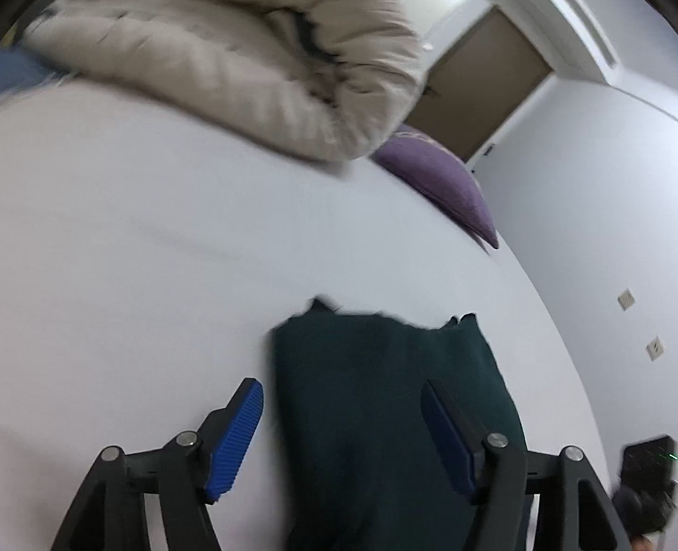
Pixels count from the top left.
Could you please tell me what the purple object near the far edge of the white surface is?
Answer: It is a purple pillow or cushion.
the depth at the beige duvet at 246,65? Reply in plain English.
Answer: Approximately 338 millimetres.
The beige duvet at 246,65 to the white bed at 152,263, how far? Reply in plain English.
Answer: That's roughly 360 millimetres.
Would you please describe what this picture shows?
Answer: A gripper with blue-padded fingers is held over a dark green cloth on a white bed, with bulky beige bedding, a purple cushion, a brown door and a pale wall beyond.
